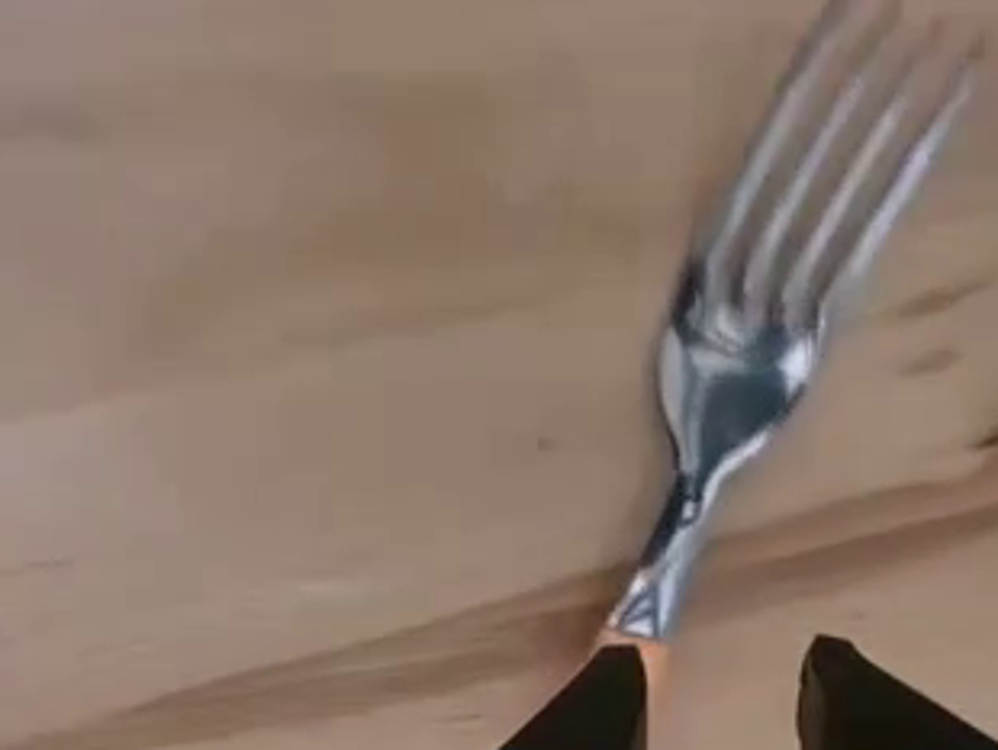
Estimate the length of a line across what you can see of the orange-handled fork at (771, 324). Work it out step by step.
True size ≈ 2.4 cm
Opposite edges: (681, 274), (822, 352)
Size in the image = √((822 − 681)² + (352 − 274)²) = 161 px
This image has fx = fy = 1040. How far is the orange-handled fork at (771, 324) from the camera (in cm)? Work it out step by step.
Depth = focal length × true size / size in the image = 1040 × 2.4 / 161 = 15.5 cm
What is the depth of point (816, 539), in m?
0.16
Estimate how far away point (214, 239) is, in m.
0.14
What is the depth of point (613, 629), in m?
0.16
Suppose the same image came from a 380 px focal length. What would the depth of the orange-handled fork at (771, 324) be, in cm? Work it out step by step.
Depth = focal length × true size / size in the image = 380 × 2.4 / 161 = 5.7 cm
